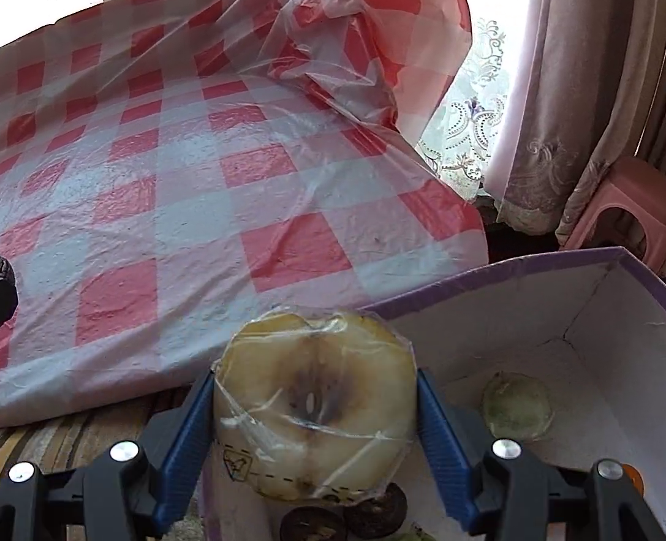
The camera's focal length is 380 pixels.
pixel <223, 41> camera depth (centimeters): 48
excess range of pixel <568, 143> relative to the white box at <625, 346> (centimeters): 60
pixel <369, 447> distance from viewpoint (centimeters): 9
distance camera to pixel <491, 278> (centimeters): 21
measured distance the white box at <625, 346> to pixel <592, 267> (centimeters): 8
